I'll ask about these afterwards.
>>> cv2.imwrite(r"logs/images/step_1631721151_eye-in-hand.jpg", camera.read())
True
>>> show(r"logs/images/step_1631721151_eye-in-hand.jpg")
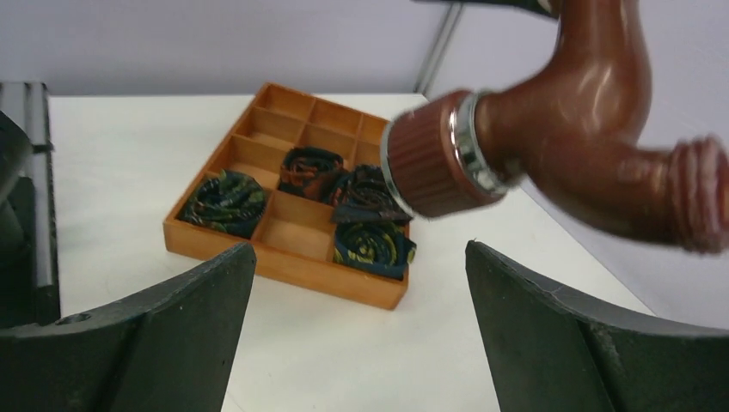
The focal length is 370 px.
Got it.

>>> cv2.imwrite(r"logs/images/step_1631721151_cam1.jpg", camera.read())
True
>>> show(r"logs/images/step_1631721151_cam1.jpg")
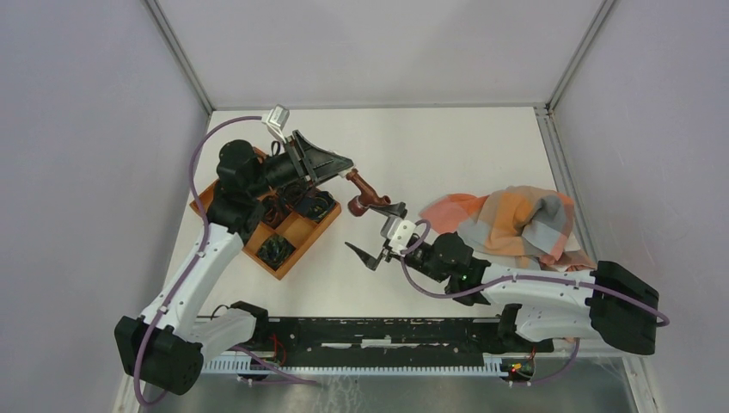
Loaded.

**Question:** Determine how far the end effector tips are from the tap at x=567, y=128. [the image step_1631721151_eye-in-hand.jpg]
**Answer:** Approximately 3.5 in

